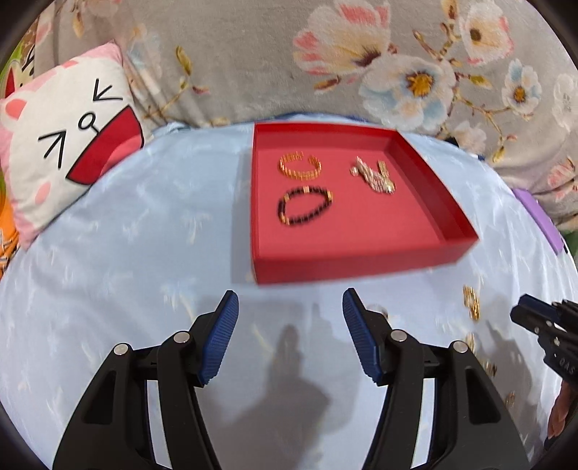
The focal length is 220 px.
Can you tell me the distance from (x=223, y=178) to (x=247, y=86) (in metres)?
0.23

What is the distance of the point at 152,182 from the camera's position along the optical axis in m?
0.28

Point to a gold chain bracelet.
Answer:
(471, 301)

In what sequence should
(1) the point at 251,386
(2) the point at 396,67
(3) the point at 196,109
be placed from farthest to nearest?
1. (3) the point at 196,109
2. (2) the point at 396,67
3. (1) the point at 251,386

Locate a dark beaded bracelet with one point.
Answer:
[305,206]

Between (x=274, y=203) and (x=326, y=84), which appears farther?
(x=326, y=84)

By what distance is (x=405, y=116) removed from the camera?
395mm

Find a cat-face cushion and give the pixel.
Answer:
(69, 144)

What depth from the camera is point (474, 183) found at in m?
0.32

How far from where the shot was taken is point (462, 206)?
0.936 ft

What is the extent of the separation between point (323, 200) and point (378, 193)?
0.269ft

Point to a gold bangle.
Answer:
[300,167]

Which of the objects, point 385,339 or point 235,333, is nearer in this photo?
point 385,339

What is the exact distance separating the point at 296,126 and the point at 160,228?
0.24 meters

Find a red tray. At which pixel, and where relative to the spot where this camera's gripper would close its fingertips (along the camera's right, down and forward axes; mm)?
(361, 265), offset (61, -9, 47)

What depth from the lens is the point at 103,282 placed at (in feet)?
0.56

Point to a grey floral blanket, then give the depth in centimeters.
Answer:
[325, 61], 31.6 centimeters

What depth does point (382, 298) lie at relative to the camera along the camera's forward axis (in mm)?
186

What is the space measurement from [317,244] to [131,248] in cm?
21.0

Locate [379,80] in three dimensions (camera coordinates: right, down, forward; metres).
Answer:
(0.178, -0.306, 0.335)

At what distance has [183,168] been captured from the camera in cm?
30.5

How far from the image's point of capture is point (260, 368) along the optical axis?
0.466 ft

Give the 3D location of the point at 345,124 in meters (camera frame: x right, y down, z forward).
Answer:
(0.089, -0.175, 0.314)
